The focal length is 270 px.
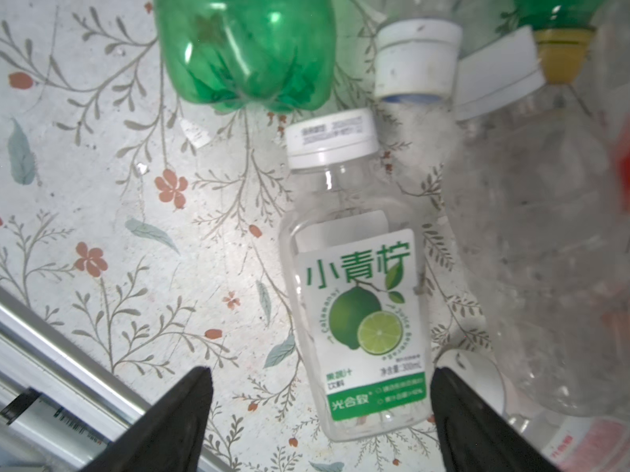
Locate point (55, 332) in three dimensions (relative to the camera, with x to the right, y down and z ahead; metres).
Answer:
(-0.159, 0.056, 0.170)

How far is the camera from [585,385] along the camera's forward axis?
0.115 m

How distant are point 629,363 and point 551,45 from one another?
0.131 meters

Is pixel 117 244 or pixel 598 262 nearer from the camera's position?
pixel 598 262

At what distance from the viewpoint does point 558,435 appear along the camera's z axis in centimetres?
14.4

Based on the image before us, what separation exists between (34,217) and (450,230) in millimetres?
233

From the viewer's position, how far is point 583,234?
95 millimetres

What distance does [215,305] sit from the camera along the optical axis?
0.547 ft

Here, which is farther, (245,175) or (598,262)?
(245,175)

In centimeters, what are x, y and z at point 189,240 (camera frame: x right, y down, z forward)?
(-7.1, 0.2, 15.4)

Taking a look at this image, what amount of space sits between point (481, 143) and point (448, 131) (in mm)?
39

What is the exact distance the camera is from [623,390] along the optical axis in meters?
0.115

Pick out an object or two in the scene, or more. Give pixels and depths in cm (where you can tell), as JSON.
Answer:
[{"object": "crumpled clear bottle", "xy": [532, 245]}, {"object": "lime-drink bottle", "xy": [358, 285], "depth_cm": 11.8}, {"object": "green bottle", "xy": [244, 51], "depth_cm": 7.9}]

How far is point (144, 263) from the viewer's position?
15.7cm

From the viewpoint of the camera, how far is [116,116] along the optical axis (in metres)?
0.134

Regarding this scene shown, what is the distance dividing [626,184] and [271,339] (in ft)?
0.603

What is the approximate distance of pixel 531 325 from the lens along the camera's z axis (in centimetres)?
11.4

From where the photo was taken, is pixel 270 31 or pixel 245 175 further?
pixel 245 175
